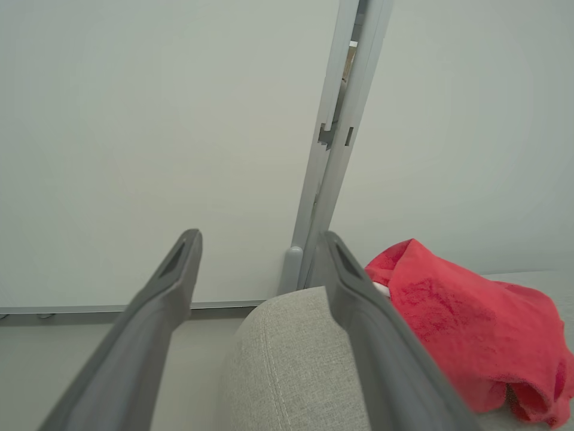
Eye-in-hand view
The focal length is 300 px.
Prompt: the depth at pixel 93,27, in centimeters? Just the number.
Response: 37

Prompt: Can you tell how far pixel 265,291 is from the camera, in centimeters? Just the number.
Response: 70

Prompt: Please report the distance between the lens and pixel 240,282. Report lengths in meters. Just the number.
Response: 0.67

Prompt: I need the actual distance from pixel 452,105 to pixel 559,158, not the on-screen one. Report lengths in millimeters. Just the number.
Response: 351

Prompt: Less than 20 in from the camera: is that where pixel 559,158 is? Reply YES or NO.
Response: NO

